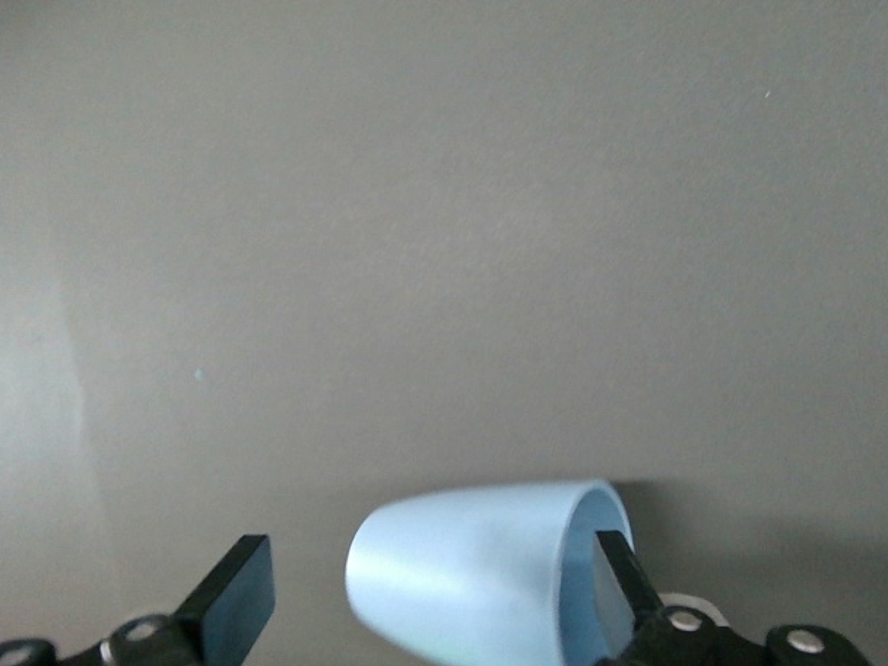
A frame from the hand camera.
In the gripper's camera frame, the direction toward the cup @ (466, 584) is down.
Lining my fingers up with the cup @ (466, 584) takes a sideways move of 0.4 inches right.
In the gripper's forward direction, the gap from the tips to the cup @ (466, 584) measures 1.1 inches.
